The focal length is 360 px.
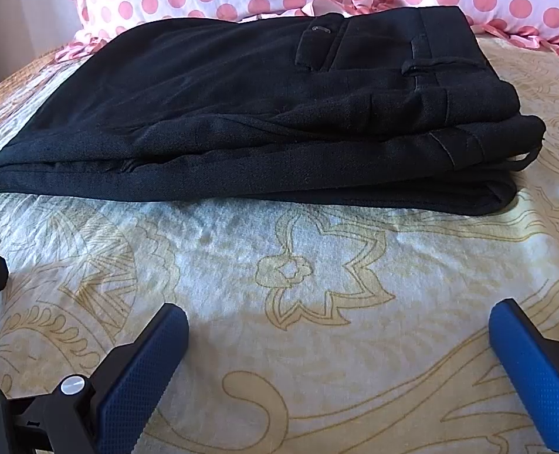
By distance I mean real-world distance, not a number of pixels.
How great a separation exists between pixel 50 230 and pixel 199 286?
0.339 feet

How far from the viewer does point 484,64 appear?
0.170 m

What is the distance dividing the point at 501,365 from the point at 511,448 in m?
0.028

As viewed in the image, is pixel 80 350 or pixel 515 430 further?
pixel 80 350

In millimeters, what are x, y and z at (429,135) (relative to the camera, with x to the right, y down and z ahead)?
(60, -37, 133)

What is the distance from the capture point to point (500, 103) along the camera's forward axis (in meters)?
0.129

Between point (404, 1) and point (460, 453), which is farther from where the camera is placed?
point (404, 1)

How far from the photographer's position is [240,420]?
0.314ft

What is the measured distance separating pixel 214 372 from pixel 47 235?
126 millimetres

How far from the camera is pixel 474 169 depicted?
0.134 metres

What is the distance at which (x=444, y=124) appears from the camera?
0.133 m

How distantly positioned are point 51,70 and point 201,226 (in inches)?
18.70

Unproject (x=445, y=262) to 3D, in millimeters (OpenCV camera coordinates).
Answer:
(61, 14, 124)

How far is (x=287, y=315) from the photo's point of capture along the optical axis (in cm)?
12.0

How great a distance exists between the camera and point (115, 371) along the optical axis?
79mm

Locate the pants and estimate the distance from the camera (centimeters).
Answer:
[270,122], 14.2 centimeters

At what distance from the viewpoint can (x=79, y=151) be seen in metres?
0.165

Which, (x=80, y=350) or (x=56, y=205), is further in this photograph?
(x=56, y=205)
